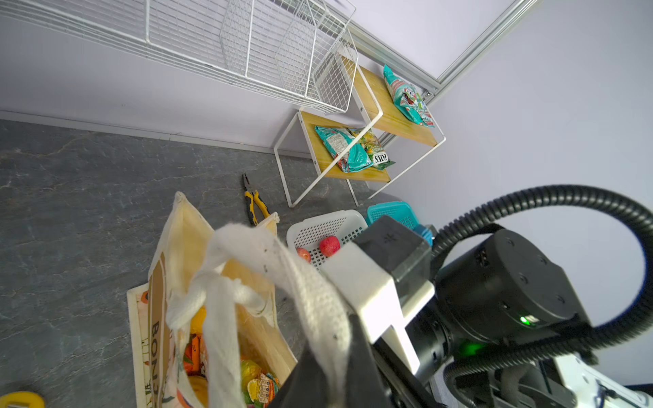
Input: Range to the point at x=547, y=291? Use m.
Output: 0.143
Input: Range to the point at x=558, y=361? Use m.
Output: 0.201
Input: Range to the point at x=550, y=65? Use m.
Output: 0.591
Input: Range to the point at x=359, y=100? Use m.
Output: 0.471
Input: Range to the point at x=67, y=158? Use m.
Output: 0.421
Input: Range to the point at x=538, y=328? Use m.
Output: 0.155
